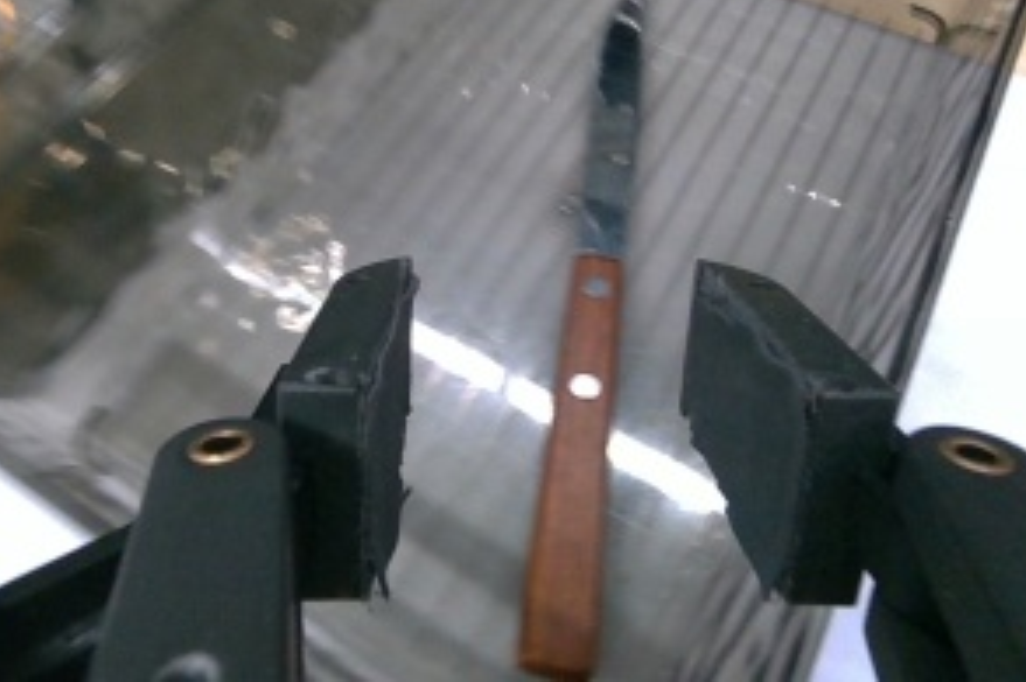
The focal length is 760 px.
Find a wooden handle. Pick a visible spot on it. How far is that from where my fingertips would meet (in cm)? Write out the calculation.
Where the fingertips would meet: at (535, 306), depth ≈ 11.2 cm
Wooden handle: at (565, 554), depth ≈ 17.0 cm
Forward = object depth - fingertip depth = 17.0 - 11.2 = 5.8 cm
Right of the fingertips ≈ 1.1 cm
Down from the fingertips ≈ 5.9 cm
Straight-line distance = sqrt(forward^2 + right^2 + down^2) = sqrt(5.8^2 + 1.1^2 + 5.9^2) = 8.3 cm
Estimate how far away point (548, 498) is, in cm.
17.6
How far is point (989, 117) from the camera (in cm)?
13.9
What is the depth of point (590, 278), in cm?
20.2
